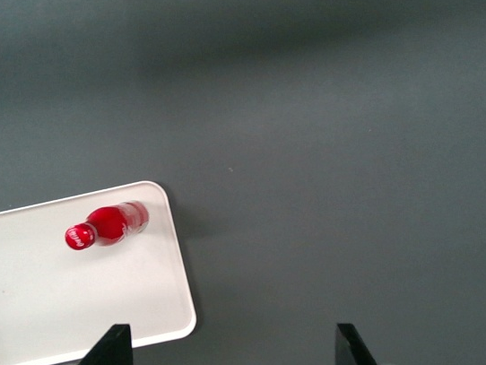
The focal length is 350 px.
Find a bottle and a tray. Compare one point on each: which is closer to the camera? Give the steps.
Bottle: at (108, 224), depth ~ 43.4 cm
Tray: at (41, 299), depth ~ 57.2 cm
Compare the depths: 43.4 < 57.2
Closer to the camera: bottle
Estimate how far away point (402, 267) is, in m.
0.583
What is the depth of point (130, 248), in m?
0.568
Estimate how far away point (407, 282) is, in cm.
58.5
